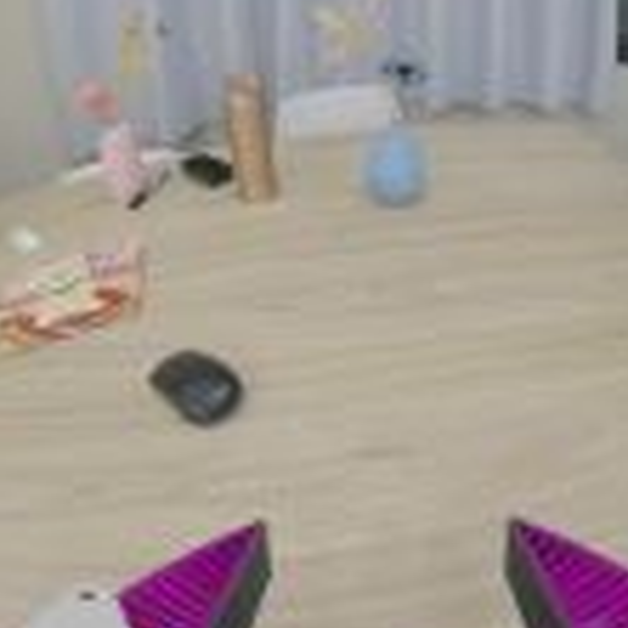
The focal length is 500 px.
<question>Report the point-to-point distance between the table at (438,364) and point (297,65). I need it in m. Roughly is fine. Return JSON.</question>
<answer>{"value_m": 1.11}</answer>
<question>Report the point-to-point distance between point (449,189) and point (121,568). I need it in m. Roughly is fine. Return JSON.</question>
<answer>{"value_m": 0.70}</answer>
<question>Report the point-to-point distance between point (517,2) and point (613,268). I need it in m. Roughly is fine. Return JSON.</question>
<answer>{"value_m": 1.07}</answer>
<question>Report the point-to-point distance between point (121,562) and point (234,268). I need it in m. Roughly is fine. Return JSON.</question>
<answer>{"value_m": 0.39}</answer>
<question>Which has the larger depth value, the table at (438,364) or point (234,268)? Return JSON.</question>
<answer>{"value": "point (234,268)"}</answer>
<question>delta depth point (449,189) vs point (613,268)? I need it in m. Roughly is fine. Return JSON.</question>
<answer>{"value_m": 0.20}</answer>
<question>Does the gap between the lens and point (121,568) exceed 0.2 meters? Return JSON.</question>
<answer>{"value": true}</answer>
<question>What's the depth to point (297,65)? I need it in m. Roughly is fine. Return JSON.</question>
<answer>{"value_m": 1.26}</answer>
